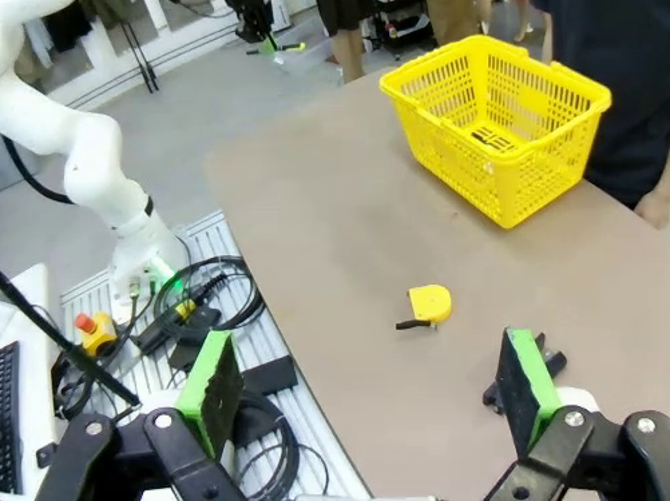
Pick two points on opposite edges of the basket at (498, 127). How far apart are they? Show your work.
Physical size ≈ 29.2 cm
Edge pixels: (440, 181), (534, 59)
Size in pixels = √((534 - 440)² + (181 - 59)²) = 154 px
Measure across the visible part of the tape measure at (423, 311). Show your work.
Physical size ≈ 6.5 cm
Edge pixels: (421, 285), (425, 327)
Size in pixels = √((425 - 421)² + (327 - 285)²) = 42 px
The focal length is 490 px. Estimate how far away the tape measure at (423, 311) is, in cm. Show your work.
Depth = focal length · physical size / size in pixels = 490 · 6.5 / 42 = 75.8 cm
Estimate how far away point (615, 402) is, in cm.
52.2
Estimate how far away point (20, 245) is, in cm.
279.6
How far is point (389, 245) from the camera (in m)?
0.854
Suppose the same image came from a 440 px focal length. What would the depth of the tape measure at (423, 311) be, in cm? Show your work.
Depth = focal length · physical size / size in pixels = 440 · 6.5 / 42 = 68.1 cm
